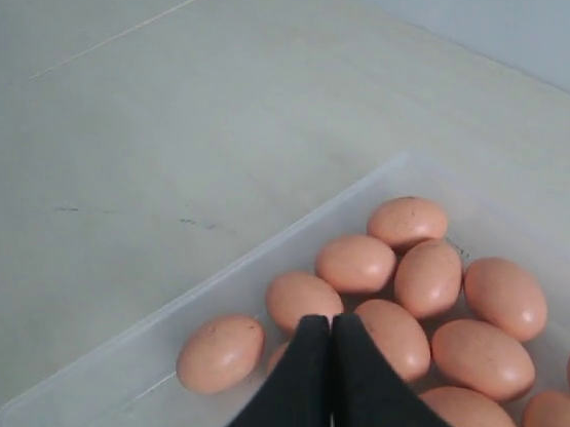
The physical width of the eggs comes out to 0.038 meters.
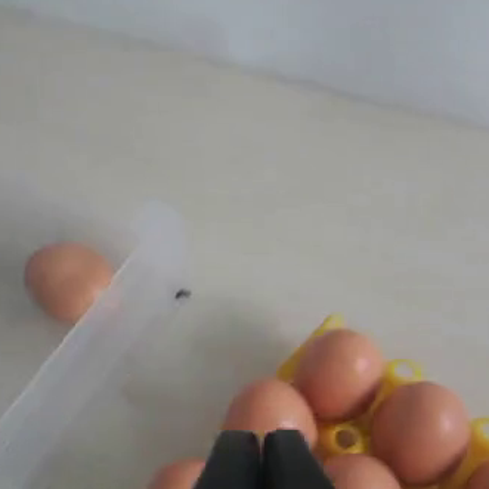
The physical width of one of the tray eggs comes out to 0.043 meters.
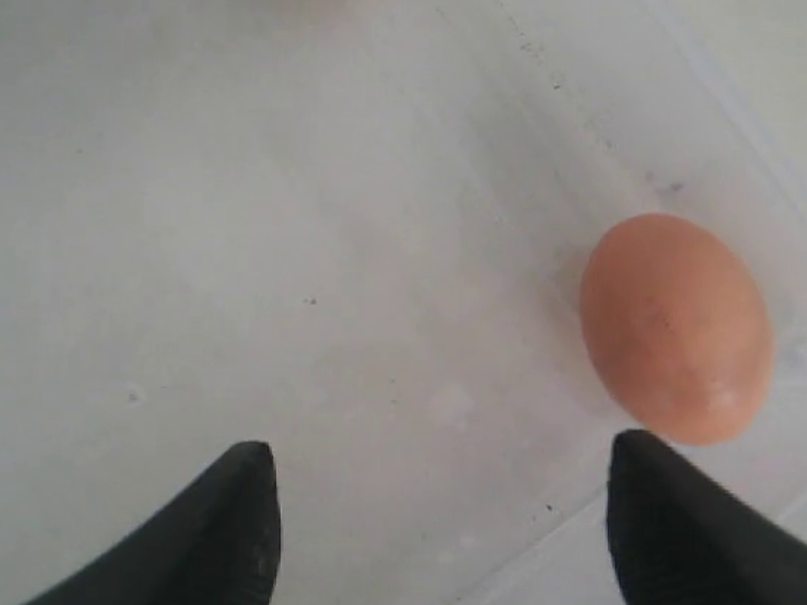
The physical width of the egg comes out to 0.046 meters.
